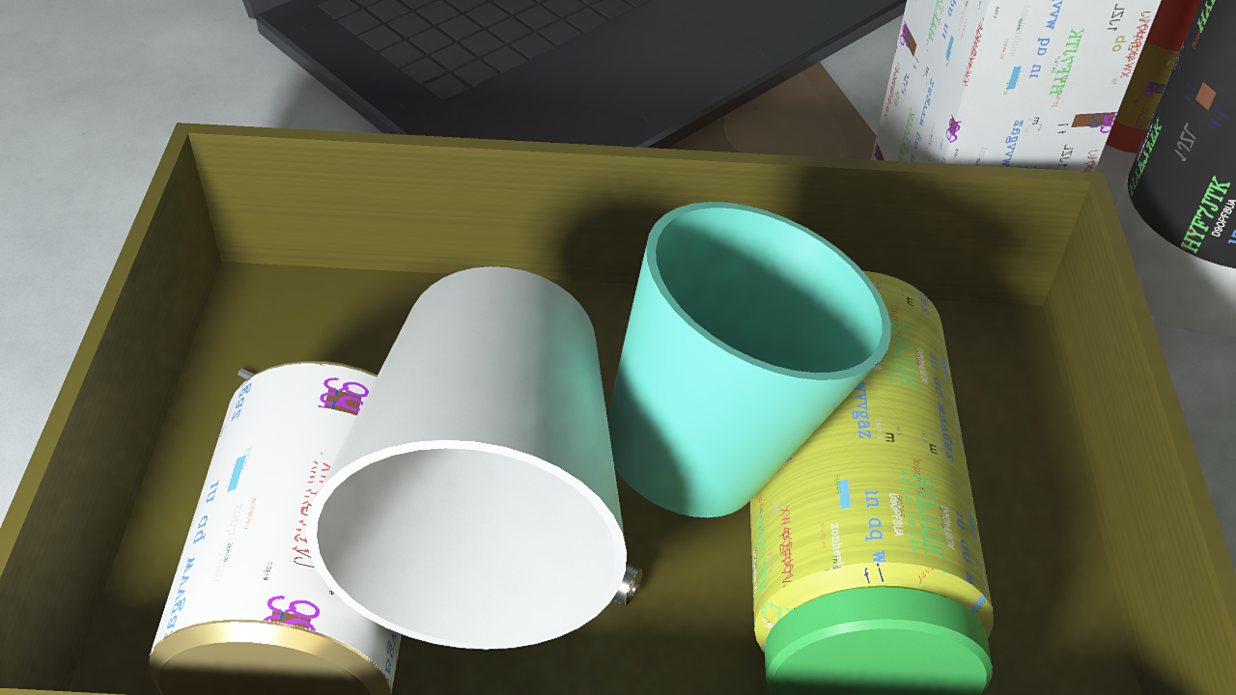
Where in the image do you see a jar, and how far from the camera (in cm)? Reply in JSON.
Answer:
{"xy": [877, 535], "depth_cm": 40.6}

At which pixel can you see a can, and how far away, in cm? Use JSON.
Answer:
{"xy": [261, 559], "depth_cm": 39.4}

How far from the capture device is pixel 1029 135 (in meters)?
0.54

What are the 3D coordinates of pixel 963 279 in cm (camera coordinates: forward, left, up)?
(57.6, -15.1, 3.0)

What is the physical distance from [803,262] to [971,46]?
13.7 centimetres

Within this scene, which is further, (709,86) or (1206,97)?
(709,86)

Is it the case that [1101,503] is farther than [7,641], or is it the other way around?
[1101,503]

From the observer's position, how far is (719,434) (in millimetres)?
396

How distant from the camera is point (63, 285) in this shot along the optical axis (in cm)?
57.8

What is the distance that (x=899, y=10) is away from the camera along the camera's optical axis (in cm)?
73.7

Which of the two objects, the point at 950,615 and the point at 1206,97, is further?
the point at 1206,97

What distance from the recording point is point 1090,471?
1.693 feet

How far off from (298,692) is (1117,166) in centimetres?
47.8

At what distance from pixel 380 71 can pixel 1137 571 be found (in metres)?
0.43

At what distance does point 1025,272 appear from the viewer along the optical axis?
1.874 ft

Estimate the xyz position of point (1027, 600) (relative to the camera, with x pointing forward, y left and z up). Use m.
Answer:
(0.481, -0.150, -0.093)

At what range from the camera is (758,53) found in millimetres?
694

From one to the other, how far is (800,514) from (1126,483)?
0.14 meters

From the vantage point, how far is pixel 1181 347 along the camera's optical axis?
0.58 metres
